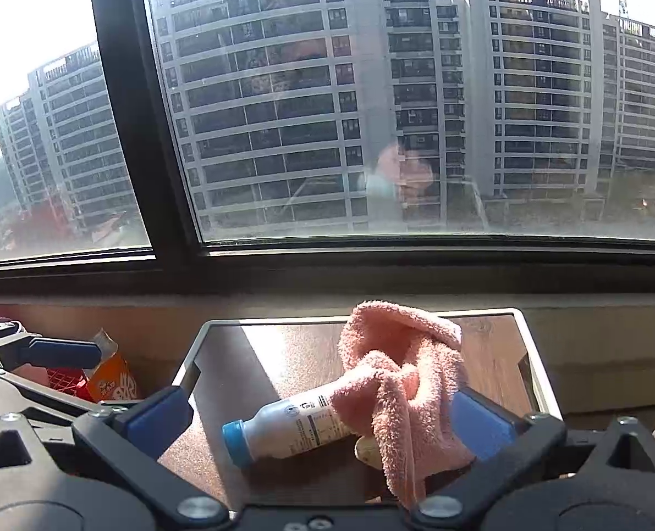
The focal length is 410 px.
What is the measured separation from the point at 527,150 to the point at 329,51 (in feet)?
0.957

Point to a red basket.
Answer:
(66, 379)

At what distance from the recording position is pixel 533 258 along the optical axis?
50.6 cm

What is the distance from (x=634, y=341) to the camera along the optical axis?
1.563 feet

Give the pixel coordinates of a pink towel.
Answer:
(396, 370)

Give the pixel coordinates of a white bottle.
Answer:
[292, 428]

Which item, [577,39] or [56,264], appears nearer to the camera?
[577,39]

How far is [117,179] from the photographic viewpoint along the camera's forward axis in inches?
24.41

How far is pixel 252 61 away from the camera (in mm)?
489

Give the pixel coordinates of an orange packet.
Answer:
(113,381)

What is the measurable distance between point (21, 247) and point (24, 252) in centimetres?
1.4

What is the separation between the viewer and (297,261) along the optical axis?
56.9 centimetres

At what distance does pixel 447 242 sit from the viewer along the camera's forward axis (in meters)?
0.543

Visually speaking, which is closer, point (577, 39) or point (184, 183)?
point (577, 39)

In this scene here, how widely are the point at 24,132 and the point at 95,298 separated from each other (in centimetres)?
36.2

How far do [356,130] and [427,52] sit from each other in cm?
14.1

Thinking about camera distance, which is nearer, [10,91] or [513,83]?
[513,83]

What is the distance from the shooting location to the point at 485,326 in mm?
439

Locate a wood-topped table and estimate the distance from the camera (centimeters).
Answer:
(495,354), 39.7 centimeters

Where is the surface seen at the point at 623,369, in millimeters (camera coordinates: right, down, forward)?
(459, 150, 497)

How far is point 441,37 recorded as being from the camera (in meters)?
0.441

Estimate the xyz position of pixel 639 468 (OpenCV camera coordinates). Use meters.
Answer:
(0.067, 0.041, 0.060)
